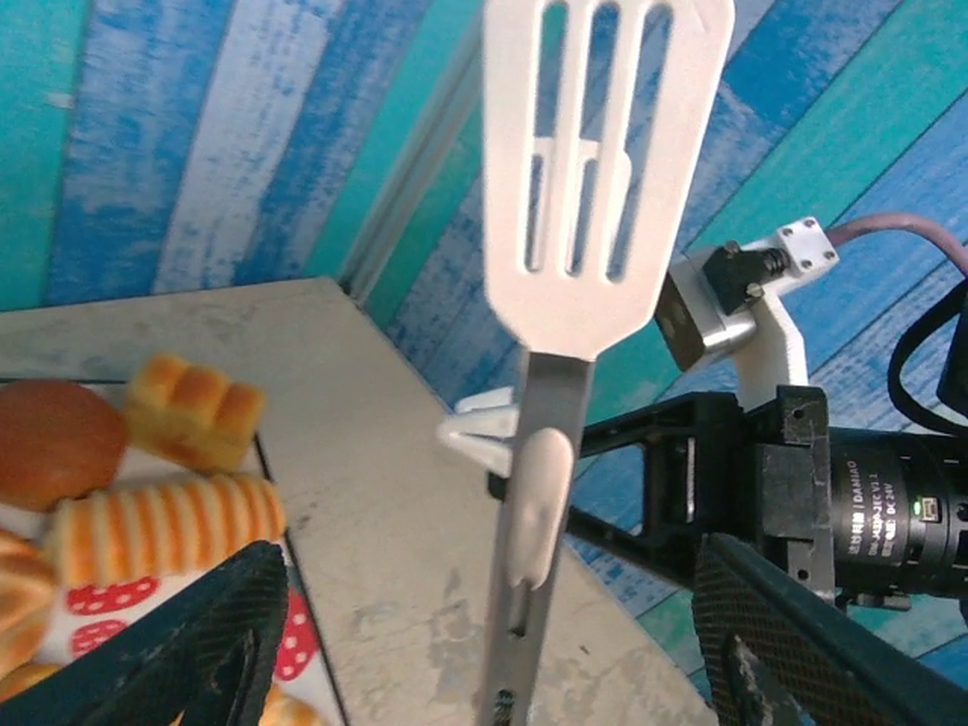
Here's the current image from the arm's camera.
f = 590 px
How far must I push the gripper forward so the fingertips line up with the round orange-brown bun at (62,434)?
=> approx. 24.5 cm
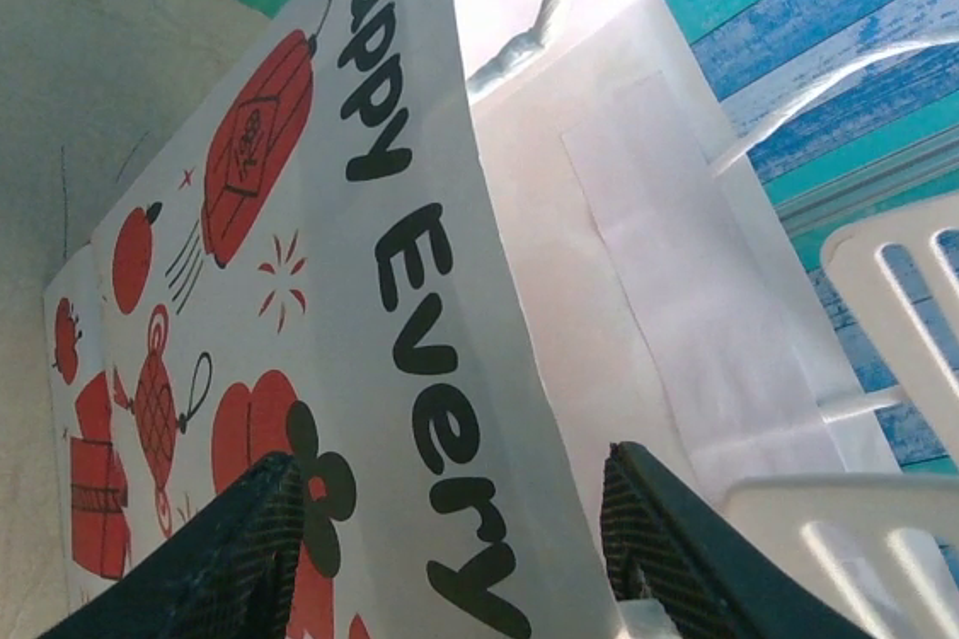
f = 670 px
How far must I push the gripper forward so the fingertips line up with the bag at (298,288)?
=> approx. 5.0 cm
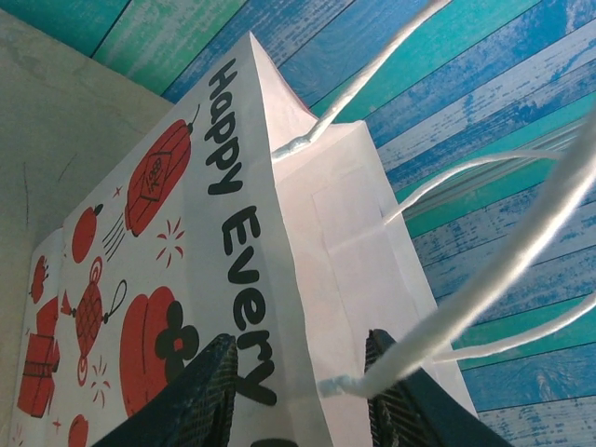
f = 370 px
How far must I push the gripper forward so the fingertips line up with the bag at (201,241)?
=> approx. 5.0 cm
